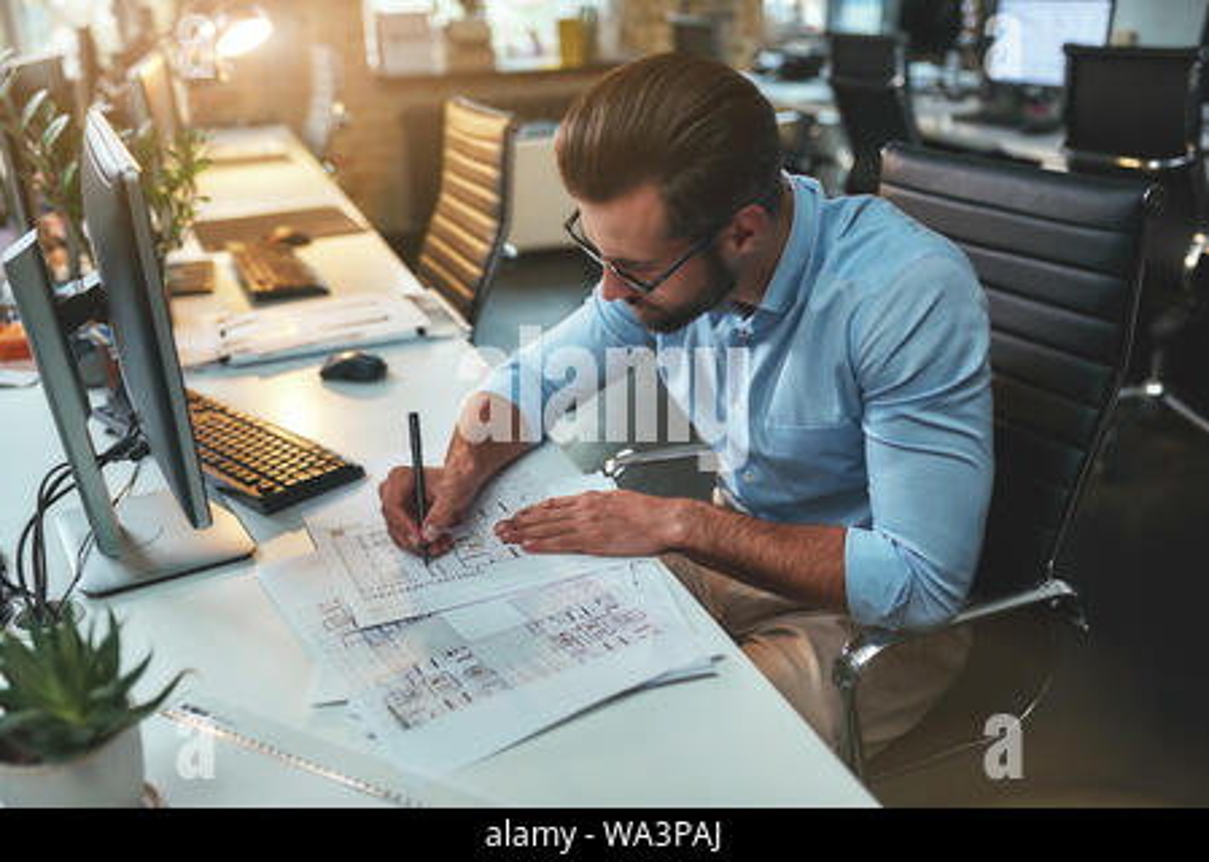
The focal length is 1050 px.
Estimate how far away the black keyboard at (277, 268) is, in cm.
222.9
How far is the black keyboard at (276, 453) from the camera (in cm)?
134.5
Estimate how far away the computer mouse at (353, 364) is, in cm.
168.7
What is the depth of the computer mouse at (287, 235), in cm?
256.6
